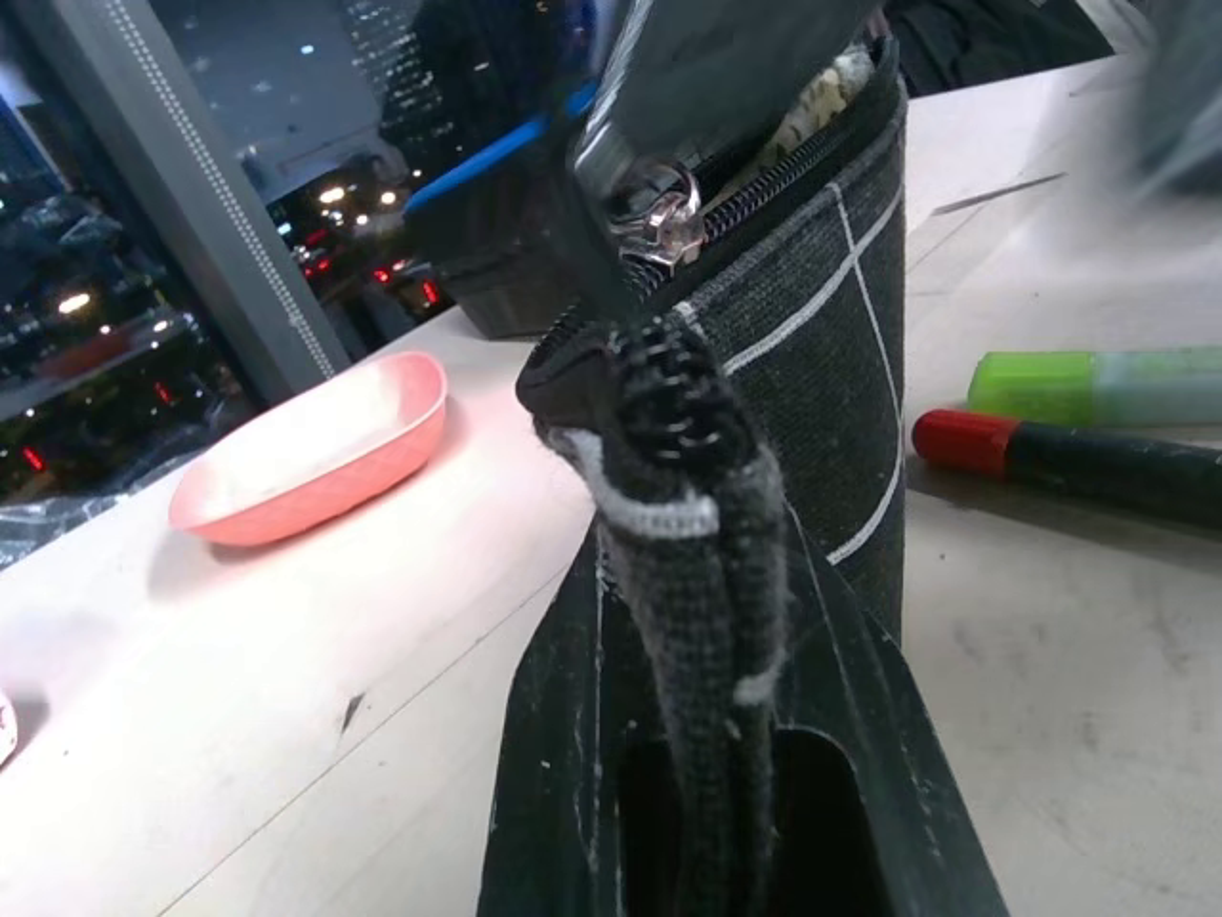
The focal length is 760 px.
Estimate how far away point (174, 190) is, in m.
0.730
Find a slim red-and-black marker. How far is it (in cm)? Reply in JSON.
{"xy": [1148, 476], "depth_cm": 18.3}
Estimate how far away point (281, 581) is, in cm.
35.1
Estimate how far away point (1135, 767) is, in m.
0.137
